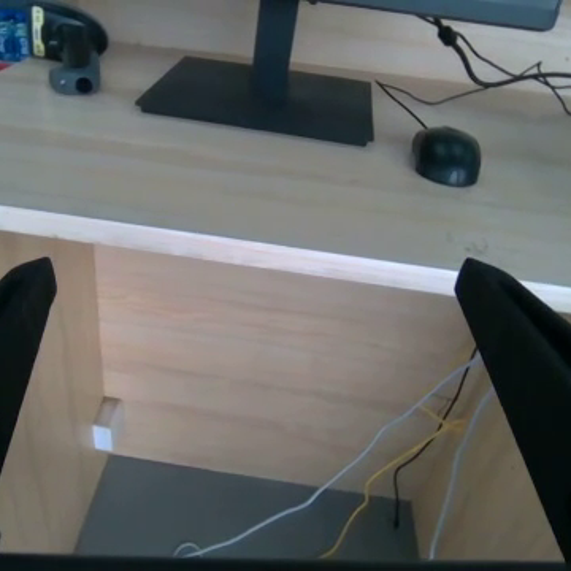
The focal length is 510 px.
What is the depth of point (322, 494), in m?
1.156
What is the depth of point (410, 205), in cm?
38.3
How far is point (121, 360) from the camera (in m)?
1.031
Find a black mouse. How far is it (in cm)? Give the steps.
Location: (446, 148)
Edges: (413, 157), (479, 157)
Apparent size = 479 - 413 = 66 px
True size: about 5.2 cm
Depth = focal length * true size / apparent size = 510 * 5.2 / 66 = 40.2 cm
